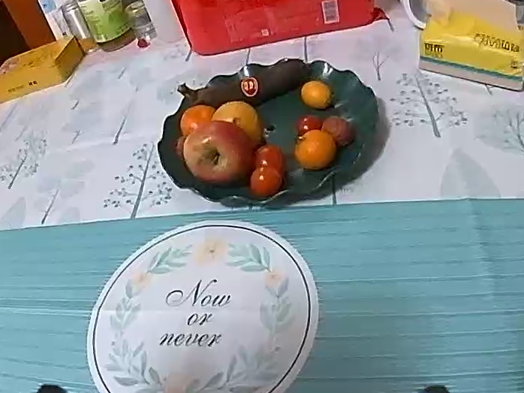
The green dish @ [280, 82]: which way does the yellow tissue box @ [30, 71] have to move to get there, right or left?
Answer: Right.
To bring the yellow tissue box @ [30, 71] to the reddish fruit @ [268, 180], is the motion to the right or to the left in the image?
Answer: Right.
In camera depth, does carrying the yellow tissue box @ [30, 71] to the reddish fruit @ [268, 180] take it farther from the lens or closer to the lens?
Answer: Closer.
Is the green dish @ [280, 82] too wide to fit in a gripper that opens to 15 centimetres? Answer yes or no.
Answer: Yes.
